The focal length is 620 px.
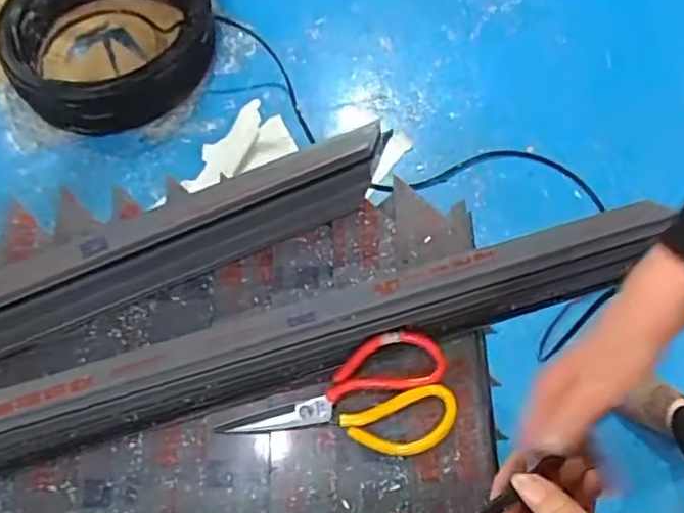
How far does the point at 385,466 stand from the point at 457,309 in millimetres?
155

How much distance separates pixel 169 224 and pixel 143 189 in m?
0.892

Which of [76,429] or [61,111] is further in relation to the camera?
[61,111]

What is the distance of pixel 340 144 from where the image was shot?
0.598 meters

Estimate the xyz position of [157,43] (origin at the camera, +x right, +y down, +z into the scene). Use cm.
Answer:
(-44.0, -50.8, 157.2)

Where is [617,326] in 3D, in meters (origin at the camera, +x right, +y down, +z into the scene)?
(0.166, 0.043, 0.360)

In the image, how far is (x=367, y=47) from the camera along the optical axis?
1538 mm

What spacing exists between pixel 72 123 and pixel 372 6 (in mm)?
767

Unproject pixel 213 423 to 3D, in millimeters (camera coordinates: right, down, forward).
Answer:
(-115, 152, 551)

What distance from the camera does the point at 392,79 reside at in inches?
58.48

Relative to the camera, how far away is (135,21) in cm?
155.2

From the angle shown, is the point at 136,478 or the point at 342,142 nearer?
the point at 136,478

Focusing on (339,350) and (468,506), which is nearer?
(468,506)

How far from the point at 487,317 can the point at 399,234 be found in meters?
0.126

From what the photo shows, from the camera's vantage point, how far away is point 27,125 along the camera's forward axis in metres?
1.452

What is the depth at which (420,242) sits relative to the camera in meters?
0.621

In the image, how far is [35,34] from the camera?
1516mm

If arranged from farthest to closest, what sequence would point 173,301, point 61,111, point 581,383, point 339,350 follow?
point 61,111
point 173,301
point 339,350
point 581,383

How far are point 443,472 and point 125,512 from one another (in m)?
0.278

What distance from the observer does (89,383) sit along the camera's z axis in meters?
0.507

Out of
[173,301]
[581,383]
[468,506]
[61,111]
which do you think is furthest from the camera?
[61,111]

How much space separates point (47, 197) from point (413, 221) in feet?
3.605

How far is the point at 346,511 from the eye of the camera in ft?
1.676
